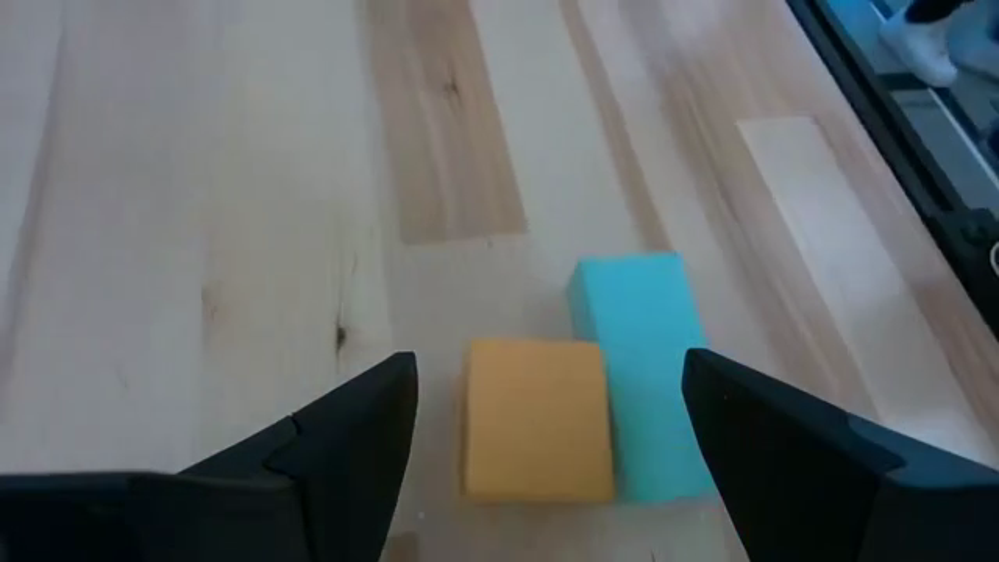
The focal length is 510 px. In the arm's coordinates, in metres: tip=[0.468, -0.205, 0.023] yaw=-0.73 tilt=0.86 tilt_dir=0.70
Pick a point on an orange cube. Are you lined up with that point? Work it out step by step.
Orange cube: pixel (536, 420)
Where the gripper would land, going straight down: (551, 374)
Gap right in the picture ~ -0.005 m
Gap up in the picture ~ -0.011 m
Picture right, in the arm's axes = (cos(yaw), sin(yaw)) = (cos(-0.73), sin(-0.73)) = (0.745, -0.667)
Picture up, in the arm's axes = (-sin(yaw), cos(yaw)) = (0.667, 0.745)
Move = gap right * picture right + gap up * picture up = -0.005 * (0.745, -0.667) + (-0.011) * (0.667, 0.745) = (-0.011, -0.005) m
New position = tip + move = (0.468, -0.205) + (-0.011, -0.005) = (0.457, -0.210) m
Distance to move = sqrt((-0.011)**2 + (-0.005)**2) = 0.012 m
Lined up (within 0.02 m)? 0.012 < 0.02, so yes
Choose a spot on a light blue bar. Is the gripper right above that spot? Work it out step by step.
Light blue bar: pixel (639, 375)
Where the gripper would land, going straight down: (551, 374)
Gap right in the picture ~ 0.022 m
Gap up in the picture ~ 0.002 m
Picture right, in the arm's axes = (cos(yaw), sin(yaw)) = (cos(-0.73), sin(-0.73)) = (0.745, -0.667)
Picture up, in the arm's axes = (-sin(yaw), cos(yaw)) = (0.667, 0.745)
Move = gap right * picture right + gap up * picture up = 0.022 * (0.745, -0.667) + 0.002 * (0.667, 0.745) = (0.018, -0.013) m
New position = tip + move = (0.468, -0.205) + (0.018, -0.013) = (0.486, -0.218) m
Distance to move = sqrt(0.018**2 + (-0.013)**2) = 0.022 m
Lined up (within 0.02 m)? 0.022 >= 0.02, so no
